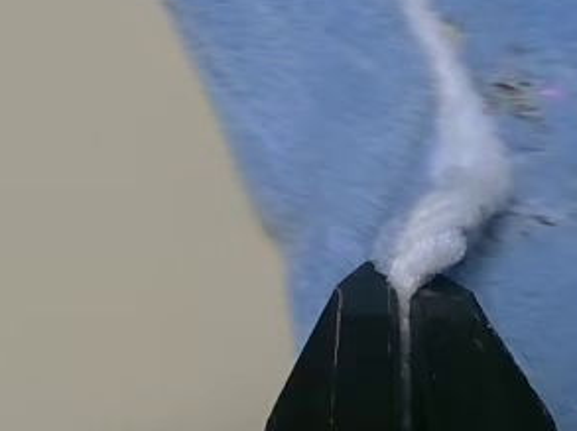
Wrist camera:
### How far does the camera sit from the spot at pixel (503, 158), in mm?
154 mm

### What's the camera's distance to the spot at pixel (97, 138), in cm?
16.1 cm

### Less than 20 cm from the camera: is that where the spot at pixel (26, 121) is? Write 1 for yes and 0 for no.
1

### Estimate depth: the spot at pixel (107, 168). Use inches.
6.3 in

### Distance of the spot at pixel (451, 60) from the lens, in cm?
16.3 cm

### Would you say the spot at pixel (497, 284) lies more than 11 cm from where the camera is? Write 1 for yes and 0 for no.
1

